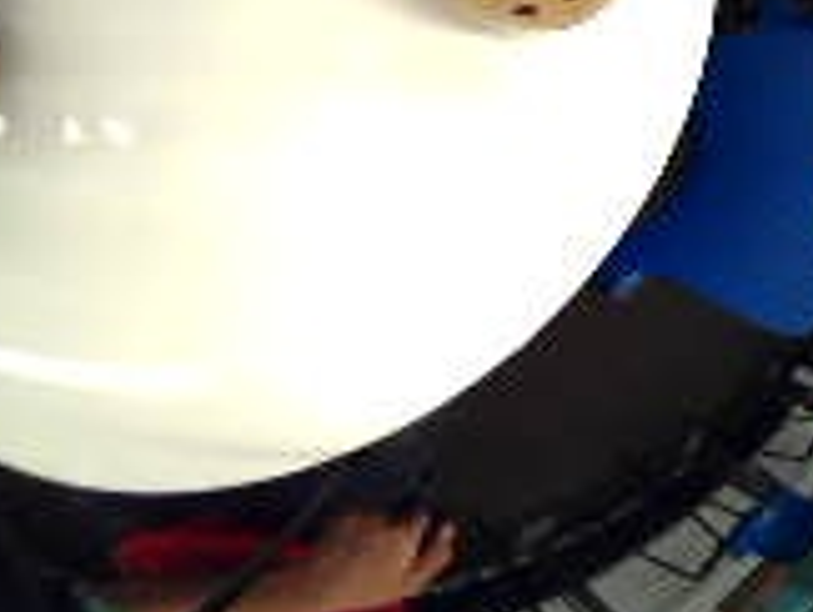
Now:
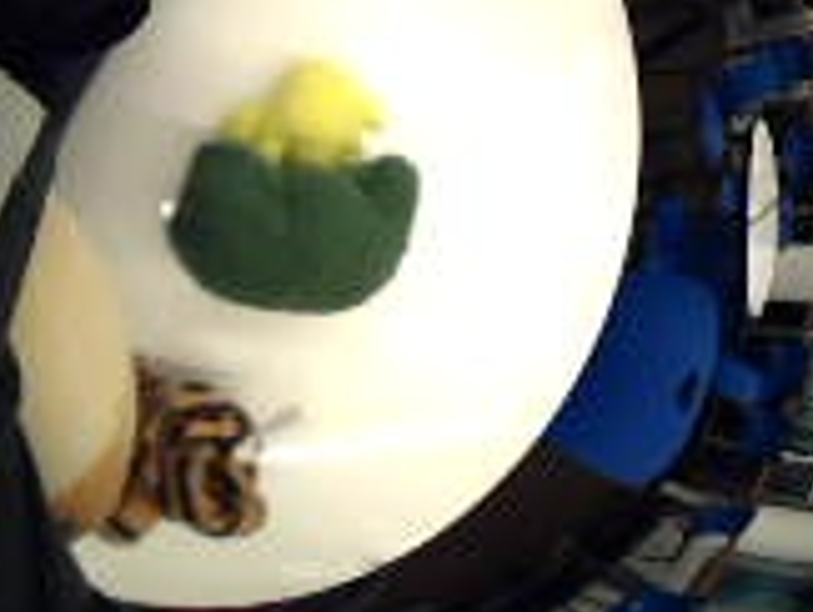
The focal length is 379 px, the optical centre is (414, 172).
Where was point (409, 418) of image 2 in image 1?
[360, 37]
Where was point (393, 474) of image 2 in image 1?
[346, 167]
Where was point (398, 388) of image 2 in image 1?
out of view
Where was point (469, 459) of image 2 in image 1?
[530, 174]
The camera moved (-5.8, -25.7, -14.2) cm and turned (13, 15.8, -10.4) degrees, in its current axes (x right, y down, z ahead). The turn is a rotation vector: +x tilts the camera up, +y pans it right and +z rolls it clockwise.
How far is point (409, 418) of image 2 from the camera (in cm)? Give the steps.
Same point in image 1: (360, 37)
Lens distortion: too large to triangulate
Estimated depth ~ 30.7 cm
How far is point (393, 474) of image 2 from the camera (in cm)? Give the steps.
Same point in image 1: (346, 167)
Lens distortion: too large to triangulate
Estimated depth ~ 29.2 cm
